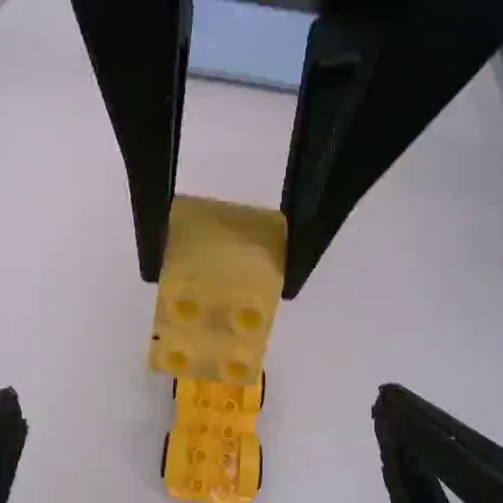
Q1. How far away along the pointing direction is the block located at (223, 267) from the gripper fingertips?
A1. Roughly 18 millimeters.

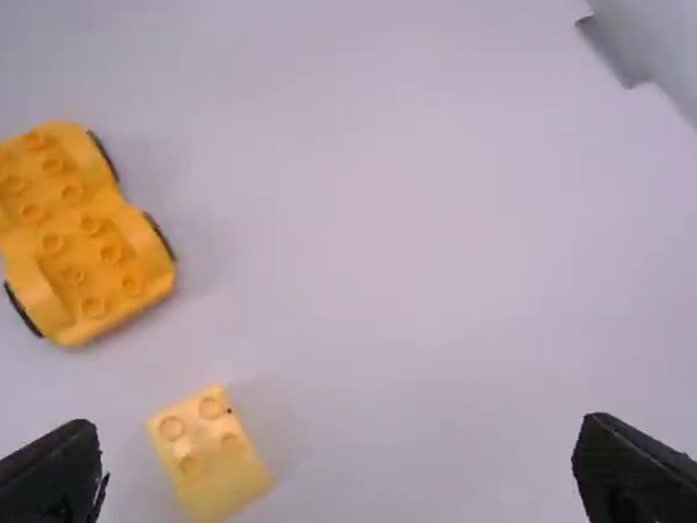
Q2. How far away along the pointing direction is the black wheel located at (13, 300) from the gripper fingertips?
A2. Roughly 97 millimeters.

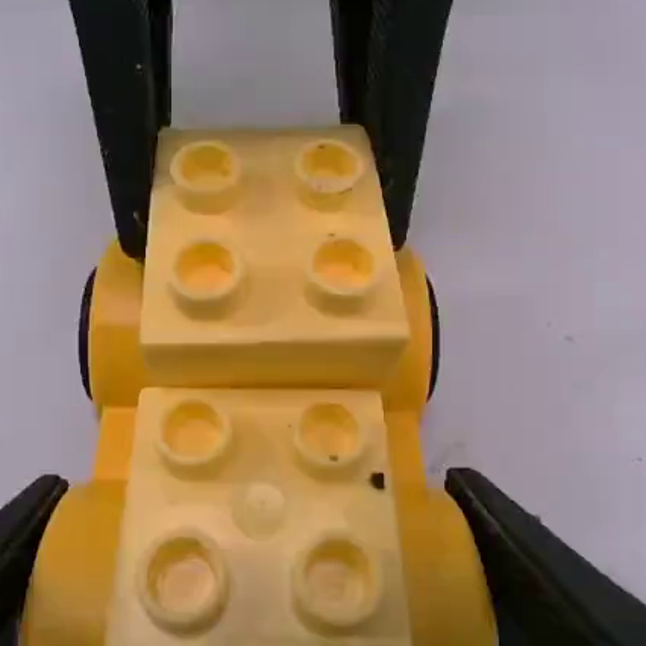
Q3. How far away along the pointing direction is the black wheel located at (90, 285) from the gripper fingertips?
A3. Roughly 24 millimeters.

